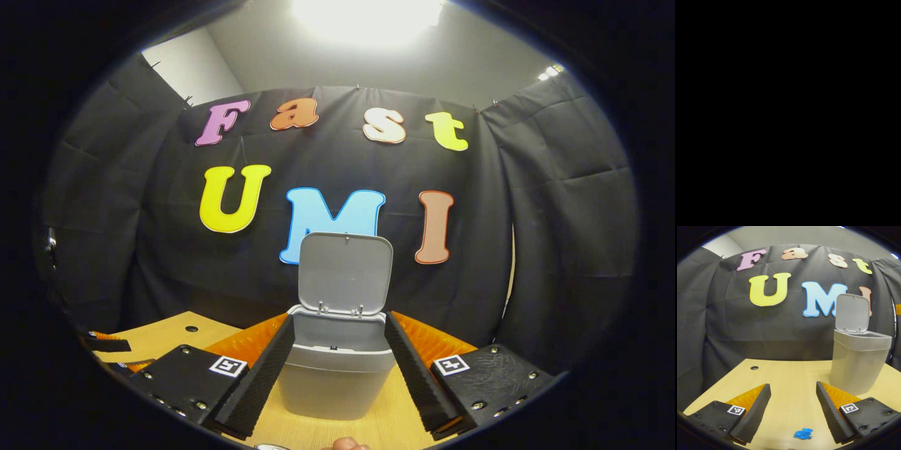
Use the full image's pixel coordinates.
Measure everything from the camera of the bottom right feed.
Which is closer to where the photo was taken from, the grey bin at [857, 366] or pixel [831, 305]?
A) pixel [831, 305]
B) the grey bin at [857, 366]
B) the grey bin at [857, 366]
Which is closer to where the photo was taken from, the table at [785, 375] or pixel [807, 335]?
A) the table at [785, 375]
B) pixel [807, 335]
A) the table at [785, 375]
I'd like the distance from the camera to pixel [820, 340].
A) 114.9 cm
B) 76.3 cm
B) 76.3 cm
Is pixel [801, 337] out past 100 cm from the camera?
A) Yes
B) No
B) No
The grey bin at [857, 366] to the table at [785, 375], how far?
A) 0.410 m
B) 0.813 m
A) 0.410 m
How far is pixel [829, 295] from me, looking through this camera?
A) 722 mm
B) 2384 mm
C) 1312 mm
A) 722 mm
